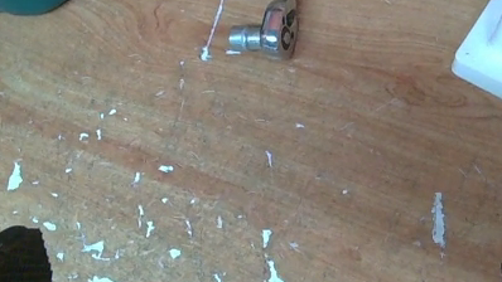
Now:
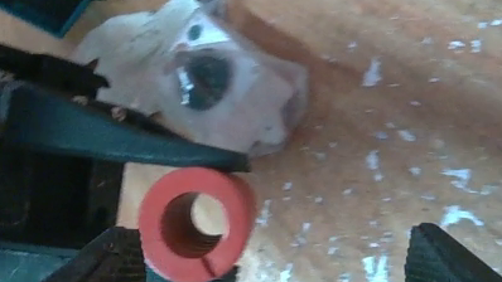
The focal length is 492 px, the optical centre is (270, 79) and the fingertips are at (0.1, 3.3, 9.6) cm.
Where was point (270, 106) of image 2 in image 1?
out of view
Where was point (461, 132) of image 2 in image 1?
[93, 211]
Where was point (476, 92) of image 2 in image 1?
[102, 173]
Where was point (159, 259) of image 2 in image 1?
out of view
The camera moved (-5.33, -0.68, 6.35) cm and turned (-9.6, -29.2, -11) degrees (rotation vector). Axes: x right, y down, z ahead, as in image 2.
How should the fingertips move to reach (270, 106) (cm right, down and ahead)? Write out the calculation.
Match in image 1: out of view, so can't triangulate
Estimated depth: about 29.1 cm
Right of the camera = (x - centre x) * depth / focal length = (270 - 270) * 29.1 / 492 = 0.0 cm
Down from the camera = (y - centre y) * depth / focal length = (106 - 79) * 29.1 / 492 = 1.6 cm
Offset = (right, down, depth) - fingertips = (0.0, 1.6, 29.1) - (0.1, 3.3, 9.6) = (-0.1, -1.7, 19.5) cm
Between the fingers? no
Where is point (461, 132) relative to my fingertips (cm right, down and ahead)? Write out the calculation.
Match in image 1: (93, 211)
Lens distortion: small
Corrected for the turn = (93, 211) rotated by (9.6, 29.2, 11) degrees = (339, 110)
Parallax in x = 339 - 461 = -122 px
Pixels from centre = 339 - 270 = 69 px
Depth = (focal length * move right - pixels from centre * move ahead) / parallax = (492 * (-5.33) - 69 * 6.35) / (-122) = (-2622.36 - 438.15) / (-122) = -3060.51 / (-122) = 25.1 cm
Right of the camera = (x - centre x) * depth / focal length = (461 - 270) * 25.1 / 492 = 9.7 cm
Down from the camera = (y - centre y) * depth / focal length = (132 - 79) * 25.1 / 492 = 2.7 cm
Offset = (right, down, depth) - fingertips = (9.7, 2.7, 25.1) - (0.1, 3.3, 9.6) = (9.6, -0.6, 15.5) cm
Between the fingers? no
